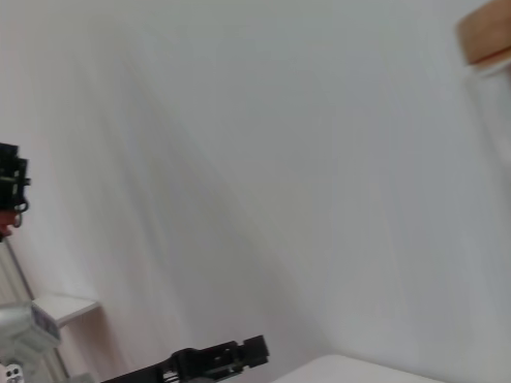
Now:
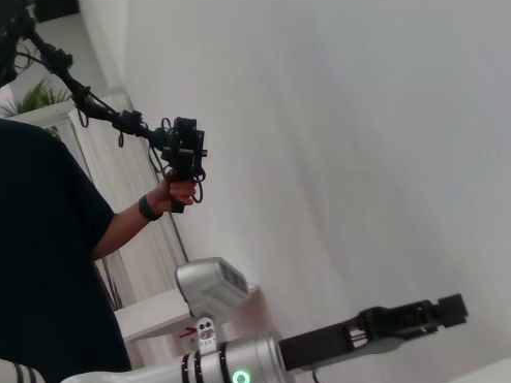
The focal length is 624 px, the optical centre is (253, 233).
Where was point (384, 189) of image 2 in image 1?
[210, 200]
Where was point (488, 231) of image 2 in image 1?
[301, 238]
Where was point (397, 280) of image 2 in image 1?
[228, 288]
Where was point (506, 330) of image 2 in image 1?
[322, 329]
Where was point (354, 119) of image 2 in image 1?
[178, 132]
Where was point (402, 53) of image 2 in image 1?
[216, 70]
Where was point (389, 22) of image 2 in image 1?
[202, 40]
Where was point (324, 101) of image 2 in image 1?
[148, 114]
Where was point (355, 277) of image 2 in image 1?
[189, 287]
